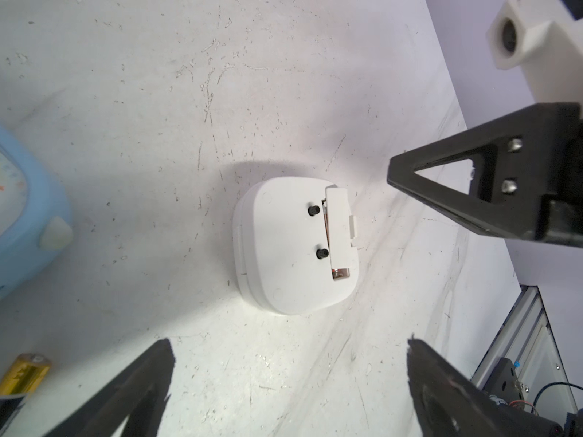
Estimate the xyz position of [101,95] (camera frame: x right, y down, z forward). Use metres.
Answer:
(-0.120, -0.073, 0.155)

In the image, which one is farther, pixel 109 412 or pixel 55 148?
pixel 55 148

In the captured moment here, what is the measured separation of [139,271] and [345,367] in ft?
0.595

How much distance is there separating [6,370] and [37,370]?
0.017 m

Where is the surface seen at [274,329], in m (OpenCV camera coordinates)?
(-0.013, 0.080, 0.191)

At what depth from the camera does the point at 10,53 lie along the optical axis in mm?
136

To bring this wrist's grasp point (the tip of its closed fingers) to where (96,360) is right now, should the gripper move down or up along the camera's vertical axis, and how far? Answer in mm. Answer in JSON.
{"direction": "down", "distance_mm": 23}

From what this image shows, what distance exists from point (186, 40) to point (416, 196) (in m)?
0.206

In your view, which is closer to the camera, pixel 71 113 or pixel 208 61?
pixel 71 113

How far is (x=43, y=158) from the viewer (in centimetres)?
13.6

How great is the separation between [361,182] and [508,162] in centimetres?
14.4

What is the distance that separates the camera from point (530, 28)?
0.138 m

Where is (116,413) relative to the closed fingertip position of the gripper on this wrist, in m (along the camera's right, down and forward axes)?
(-0.045, -0.002, -0.032)

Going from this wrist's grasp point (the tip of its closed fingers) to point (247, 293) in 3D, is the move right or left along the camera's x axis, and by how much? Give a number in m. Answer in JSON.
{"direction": "left", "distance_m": 0.031}

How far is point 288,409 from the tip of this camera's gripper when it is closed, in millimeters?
124

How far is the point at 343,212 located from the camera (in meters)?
0.195

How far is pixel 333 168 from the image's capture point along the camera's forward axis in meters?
0.253

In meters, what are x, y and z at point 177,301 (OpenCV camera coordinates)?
(-0.073, 0.050, 0.159)

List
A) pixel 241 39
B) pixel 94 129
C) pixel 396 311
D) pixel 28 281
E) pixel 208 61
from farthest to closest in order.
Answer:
pixel 396 311 > pixel 241 39 > pixel 208 61 > pixel 94 129 > pixel 28 281

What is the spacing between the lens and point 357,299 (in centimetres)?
24.0

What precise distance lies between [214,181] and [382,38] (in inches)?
13.01

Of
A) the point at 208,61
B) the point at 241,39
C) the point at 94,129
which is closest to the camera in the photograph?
the point at 94,129

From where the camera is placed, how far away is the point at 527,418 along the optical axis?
0.282 metres

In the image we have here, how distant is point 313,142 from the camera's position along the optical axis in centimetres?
24.3

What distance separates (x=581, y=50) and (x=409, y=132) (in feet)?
0.723

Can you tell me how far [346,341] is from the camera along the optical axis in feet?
0.738
